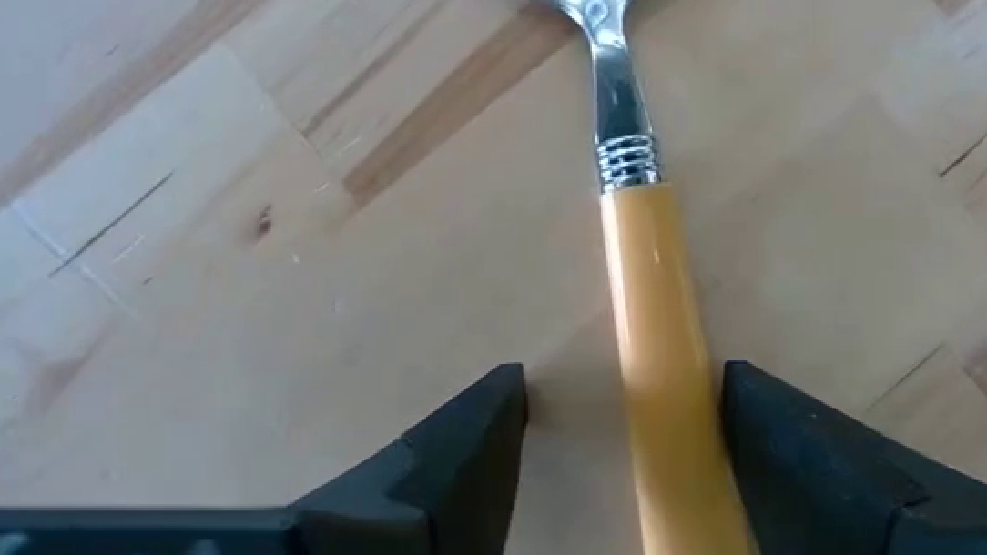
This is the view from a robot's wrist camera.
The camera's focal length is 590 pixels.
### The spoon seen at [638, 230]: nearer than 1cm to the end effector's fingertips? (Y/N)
N

